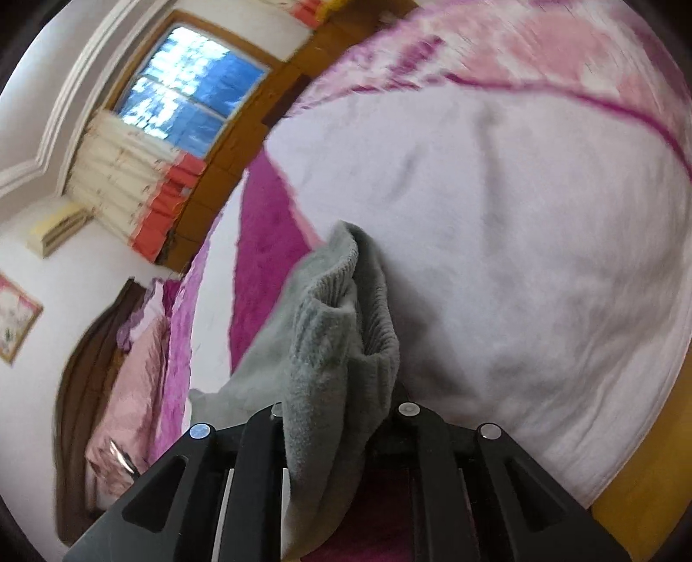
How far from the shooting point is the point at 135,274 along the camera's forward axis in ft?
6.308

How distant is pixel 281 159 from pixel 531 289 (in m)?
0.620

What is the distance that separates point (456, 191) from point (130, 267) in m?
2.761

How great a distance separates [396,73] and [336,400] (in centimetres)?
38.6

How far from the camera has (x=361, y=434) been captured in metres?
0.075

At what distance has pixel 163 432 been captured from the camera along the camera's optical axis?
572 mm

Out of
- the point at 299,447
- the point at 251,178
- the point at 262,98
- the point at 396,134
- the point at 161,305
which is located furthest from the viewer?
the point at 262,98

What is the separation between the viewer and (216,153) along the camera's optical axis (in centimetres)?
196.2

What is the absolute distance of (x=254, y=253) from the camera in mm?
389

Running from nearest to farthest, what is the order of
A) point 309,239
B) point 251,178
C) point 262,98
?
point 309,239 < point 251,178 < point 262,98

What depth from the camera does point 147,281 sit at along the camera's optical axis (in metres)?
1.996

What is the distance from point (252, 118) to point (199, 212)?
3.253 feet

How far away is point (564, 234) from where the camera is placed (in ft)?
0.272

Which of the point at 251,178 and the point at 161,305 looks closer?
the point at 251,178

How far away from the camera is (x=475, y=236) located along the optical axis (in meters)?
0.116

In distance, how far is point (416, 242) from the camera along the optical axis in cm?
14.5

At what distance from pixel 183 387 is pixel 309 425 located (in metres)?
0.625

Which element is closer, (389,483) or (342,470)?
(342,470)

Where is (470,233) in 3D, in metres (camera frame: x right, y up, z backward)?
(0.061, 0.023, -0.119)

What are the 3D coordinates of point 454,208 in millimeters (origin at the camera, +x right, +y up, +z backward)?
(58, 40, -132)

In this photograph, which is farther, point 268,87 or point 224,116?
point 224,116

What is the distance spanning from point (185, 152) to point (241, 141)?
736mm

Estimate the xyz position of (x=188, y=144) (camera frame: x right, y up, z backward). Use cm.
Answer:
(-164.0, 144.7, -217.9)
